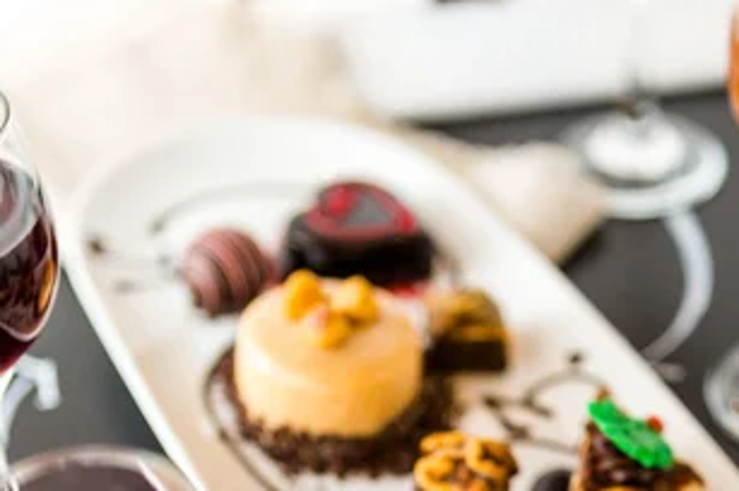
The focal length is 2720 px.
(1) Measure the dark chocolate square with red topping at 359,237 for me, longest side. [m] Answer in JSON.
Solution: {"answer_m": 0.047}
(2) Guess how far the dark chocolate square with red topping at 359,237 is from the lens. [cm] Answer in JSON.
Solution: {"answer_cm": 87.4}
